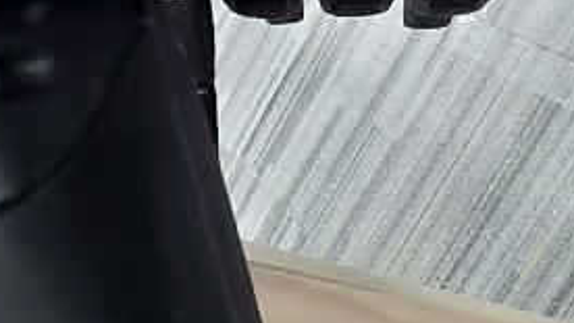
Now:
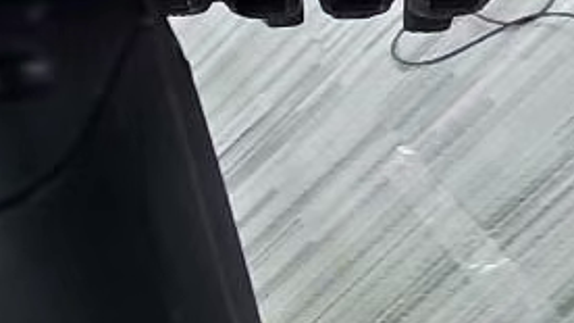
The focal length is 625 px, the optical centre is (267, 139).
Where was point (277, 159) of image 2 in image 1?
[333, 76]
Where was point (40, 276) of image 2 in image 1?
on the gripper
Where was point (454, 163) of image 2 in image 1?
[522, 10]
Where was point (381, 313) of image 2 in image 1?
[492, 178]
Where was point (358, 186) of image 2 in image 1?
[427, 69]
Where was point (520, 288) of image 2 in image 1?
out of view
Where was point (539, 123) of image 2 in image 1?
out of view
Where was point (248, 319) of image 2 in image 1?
on the gripper
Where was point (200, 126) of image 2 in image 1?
on the gripper
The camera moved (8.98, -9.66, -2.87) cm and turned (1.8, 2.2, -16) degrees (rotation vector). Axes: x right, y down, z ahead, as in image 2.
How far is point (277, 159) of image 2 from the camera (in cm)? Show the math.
Match in image 1: (333, 76)
Lens distortion: small
Corrected for the turn = (333, 76) rotated by (-1.8, -2.2, 16) degrees = (321, 113)
Shift in y = 113 - 159 = -46 px
Pixels from centre = 113 - 139 = -26 px
Depth = (focal length * move down - pixels from centre * move ahead) / shift = (625 * (-9.66) - (-26) * (-2.87)) / (-46) = (-6037.5 - 74.62) / (-46) = -6112.12 / (-46) = 132.9 cm
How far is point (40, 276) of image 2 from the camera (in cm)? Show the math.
Match in image 1: it moves with the camera, so can't triangulate
Depth by eye: about 4.5 cm
